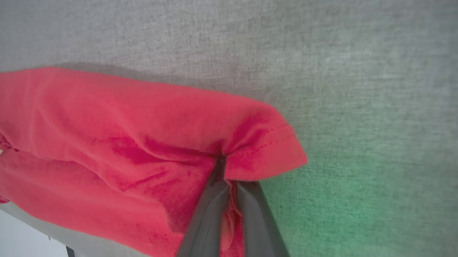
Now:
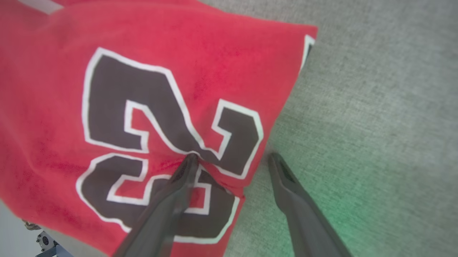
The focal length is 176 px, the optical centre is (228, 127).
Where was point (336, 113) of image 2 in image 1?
[187, 73]
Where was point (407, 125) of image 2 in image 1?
[244, 53]
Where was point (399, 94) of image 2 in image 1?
[225, 29]
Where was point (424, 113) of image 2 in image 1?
[255, 33]
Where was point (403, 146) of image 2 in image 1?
[250, 74]
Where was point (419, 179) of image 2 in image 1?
[280, 97]
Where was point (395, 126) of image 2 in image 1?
[235, 60]
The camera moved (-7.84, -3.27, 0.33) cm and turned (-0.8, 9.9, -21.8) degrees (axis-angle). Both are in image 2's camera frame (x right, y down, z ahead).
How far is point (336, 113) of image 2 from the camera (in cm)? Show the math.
Same point in image 1: (187, 73)
Lens distortion: small
Corrected for the turn = (187, 73) rotated by (0.8, -9.9, 21.8) degrees = (179, 50)
Shift in x = 179 - 336 = -157 px
Pixels from centre = 179 - 228 = -49 px
Depth = (focal length × move right - pixels from centre × move ahead) / shift = (176 × (-7.84) - (-49) × 0.33) / (-157) = (-1379.84 - (-16.17)) / (-157) = -1363.67 / (-157) = 8.7 cm
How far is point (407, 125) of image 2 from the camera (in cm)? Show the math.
Same point in image 1: (244, 53)
Lens distortion: too large to triangulate
Depth ≈ 8.0 cm
